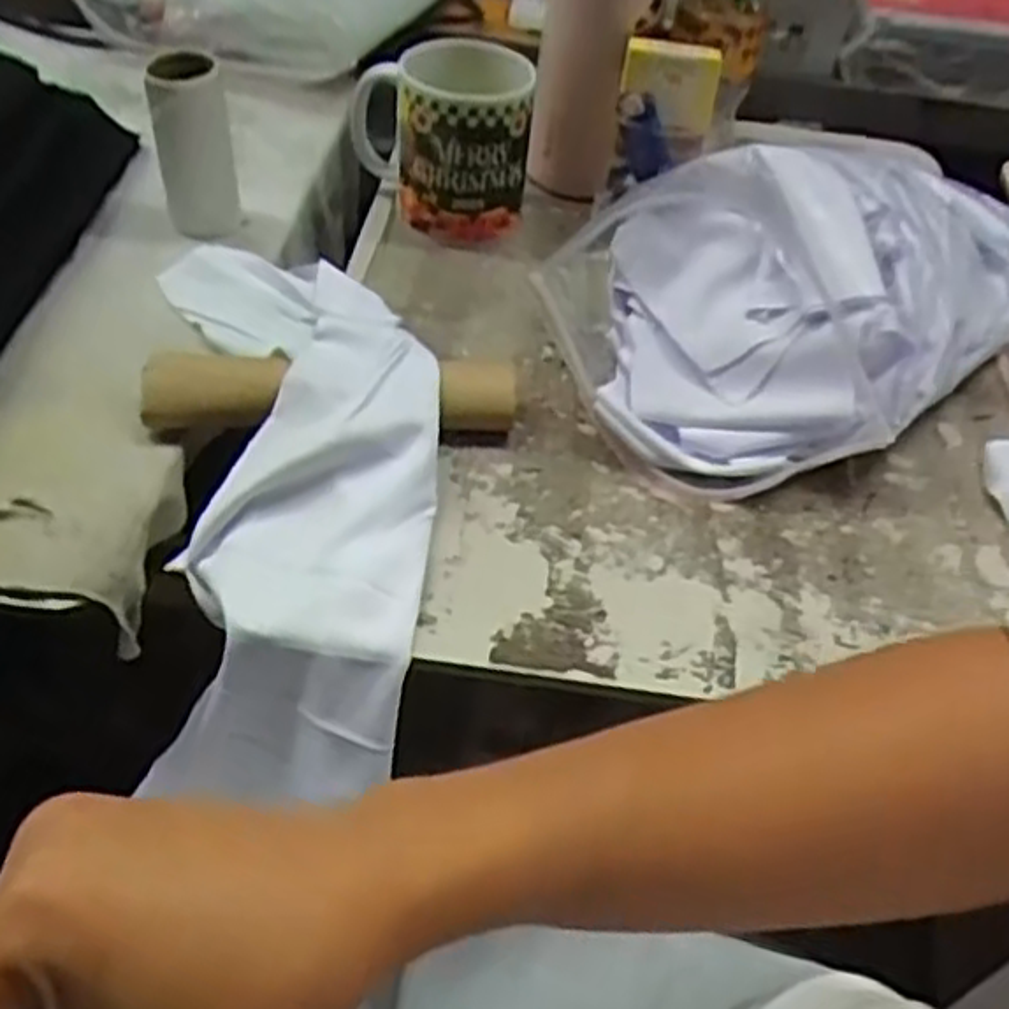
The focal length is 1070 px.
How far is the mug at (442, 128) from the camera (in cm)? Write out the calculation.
Edge pixels: (445, 38), (446, 239)
Actual size ~ 12.6 cm
Size in the image = sqrt((446 - 445)**2 + (239 - 38)**2) = 201 px
Depth = focal length * actual size / size in the image = 1070 * 12.6 / 201 = 67.1 cm
